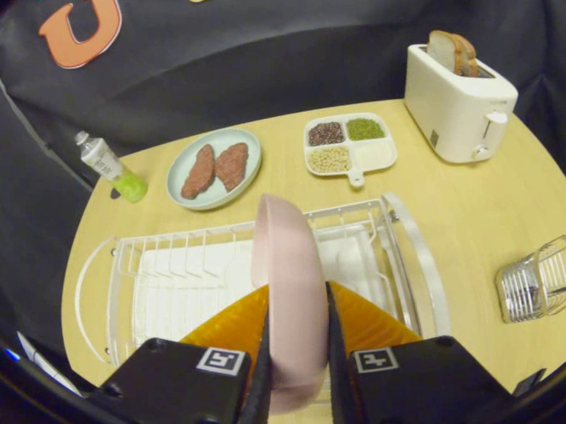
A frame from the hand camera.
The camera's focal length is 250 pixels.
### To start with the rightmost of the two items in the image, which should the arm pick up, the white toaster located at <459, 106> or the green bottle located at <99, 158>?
the white toaster

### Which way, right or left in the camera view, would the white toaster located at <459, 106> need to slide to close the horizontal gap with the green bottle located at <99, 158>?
left

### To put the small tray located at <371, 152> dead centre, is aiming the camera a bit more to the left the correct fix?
no

